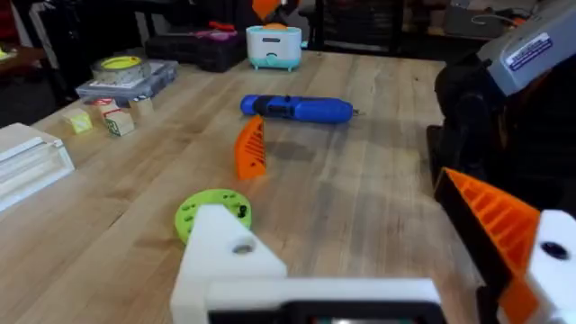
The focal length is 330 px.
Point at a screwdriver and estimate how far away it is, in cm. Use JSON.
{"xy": [297, 109], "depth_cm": 57.8}
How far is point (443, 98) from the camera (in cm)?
41.9
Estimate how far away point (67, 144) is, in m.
0.547
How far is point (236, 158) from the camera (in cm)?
44.6
